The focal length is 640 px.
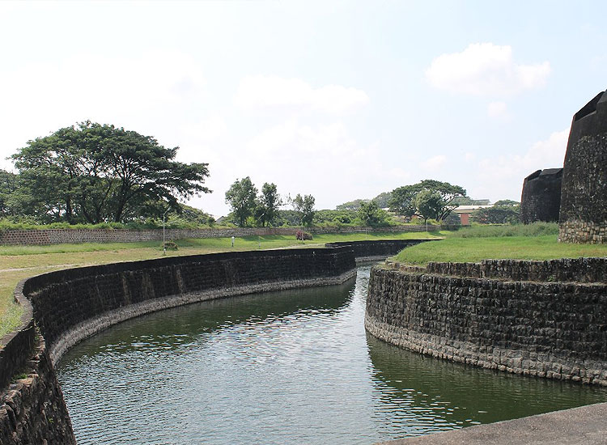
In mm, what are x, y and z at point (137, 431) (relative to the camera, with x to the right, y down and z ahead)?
(-4031, 5095, 15492)

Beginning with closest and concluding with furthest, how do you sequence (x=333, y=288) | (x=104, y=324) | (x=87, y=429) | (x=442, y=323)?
(x=87, y=429) < (x=442, y=323) < (x=104, y=324) < (x=333, y=288)

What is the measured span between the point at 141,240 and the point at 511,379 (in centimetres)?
4597

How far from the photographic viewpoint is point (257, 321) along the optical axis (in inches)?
1261

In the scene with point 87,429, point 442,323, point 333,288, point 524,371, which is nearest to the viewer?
point 87,429

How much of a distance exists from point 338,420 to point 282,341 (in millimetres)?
10447

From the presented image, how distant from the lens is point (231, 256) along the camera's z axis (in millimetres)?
45062

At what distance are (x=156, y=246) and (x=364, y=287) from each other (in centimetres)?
1915

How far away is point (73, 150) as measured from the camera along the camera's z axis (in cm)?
6138

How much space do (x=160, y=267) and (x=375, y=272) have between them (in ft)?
49.6

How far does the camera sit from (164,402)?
58.4 feet

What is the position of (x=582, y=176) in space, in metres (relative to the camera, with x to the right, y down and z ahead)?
(10.22, -1.68, 23.31)

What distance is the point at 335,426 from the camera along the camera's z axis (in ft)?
51.8

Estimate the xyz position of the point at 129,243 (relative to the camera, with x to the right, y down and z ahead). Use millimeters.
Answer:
(-15480, 1840, 56719)

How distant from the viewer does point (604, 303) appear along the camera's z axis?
55.0ft

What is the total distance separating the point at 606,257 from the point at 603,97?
8853 millimetres

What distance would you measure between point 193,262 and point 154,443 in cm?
2695

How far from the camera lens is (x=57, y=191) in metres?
59.2

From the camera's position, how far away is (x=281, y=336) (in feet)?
90.3

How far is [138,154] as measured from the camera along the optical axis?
6228 centimetres

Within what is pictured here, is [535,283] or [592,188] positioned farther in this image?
[592,188]

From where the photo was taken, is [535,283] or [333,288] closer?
[535,283]

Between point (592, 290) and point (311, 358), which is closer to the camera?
point (592, 290)
